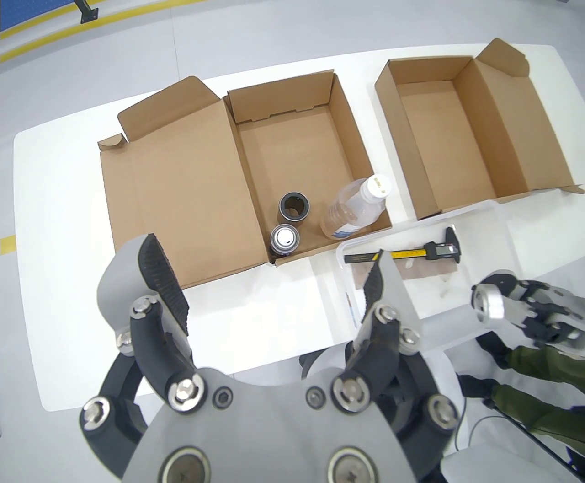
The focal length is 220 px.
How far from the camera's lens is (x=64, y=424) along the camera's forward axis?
104.1cm

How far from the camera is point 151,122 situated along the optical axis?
0.39 meters

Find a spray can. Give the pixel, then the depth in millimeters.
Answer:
[284,237], 320 millimeters

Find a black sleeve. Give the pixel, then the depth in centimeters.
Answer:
(295, 207), 38.8 centimeters

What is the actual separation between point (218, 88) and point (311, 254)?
406 mm

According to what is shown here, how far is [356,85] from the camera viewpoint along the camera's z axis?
472 mm

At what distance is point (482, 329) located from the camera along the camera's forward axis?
0.32 m

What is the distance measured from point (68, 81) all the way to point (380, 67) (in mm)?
1956

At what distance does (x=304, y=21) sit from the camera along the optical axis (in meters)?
1.43

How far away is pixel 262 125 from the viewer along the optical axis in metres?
0.45

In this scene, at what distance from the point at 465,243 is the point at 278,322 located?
1.364 ft

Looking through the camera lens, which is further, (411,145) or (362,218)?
(411,145)

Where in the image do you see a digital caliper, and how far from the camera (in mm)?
[412, 252], 417 mm

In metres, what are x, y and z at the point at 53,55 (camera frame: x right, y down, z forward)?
(-1.601, -1.356, 1.345)

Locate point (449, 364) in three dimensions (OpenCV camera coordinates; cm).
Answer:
(65.3, 45.5, 78.6)

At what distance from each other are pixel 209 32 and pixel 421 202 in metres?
1.83

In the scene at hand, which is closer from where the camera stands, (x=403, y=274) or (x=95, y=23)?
(x=403, y=274)

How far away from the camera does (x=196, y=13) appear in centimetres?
142.1

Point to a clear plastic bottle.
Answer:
[356,207]

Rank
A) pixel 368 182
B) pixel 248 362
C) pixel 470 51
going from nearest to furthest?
pixel 368 182, pixel 248 362, pixel 470 51

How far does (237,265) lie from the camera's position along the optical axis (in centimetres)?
35.4
